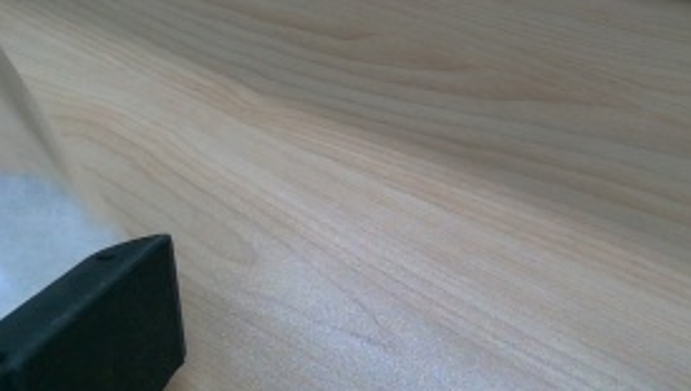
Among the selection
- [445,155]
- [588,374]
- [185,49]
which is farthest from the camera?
[185,49]

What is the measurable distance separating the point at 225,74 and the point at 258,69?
1.9cm

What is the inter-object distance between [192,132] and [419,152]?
11.3 cm

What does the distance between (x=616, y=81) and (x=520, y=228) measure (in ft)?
0.432

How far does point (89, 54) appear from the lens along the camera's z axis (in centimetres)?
34.5

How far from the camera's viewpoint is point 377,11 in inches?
14.59

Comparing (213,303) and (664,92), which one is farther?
(664,92)

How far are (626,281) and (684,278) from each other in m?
0.023

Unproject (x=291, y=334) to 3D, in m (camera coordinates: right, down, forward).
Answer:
(-0.018, 0.048, 0.189)

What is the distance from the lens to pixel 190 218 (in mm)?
234

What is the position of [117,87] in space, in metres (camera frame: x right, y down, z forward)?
(-0.125, -0.060, 0.316)

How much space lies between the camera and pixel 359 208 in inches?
9.26

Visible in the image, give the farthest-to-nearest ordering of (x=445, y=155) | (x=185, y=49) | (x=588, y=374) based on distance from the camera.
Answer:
(x=185, y=49)
(x=445, y=155)
(x=588, y=374)

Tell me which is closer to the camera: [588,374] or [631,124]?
[588,374]

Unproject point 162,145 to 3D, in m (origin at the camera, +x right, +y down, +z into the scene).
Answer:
(-0.087, -0.024, 0.274)

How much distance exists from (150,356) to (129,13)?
354 millimetres

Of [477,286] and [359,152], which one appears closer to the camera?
[477,286]

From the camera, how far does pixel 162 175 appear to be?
0.256m

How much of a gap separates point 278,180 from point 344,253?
54mm

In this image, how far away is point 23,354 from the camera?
6.1 centimetres

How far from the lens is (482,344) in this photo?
18.2 cm

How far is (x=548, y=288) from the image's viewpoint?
7.79 inches

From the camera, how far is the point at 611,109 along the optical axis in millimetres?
275
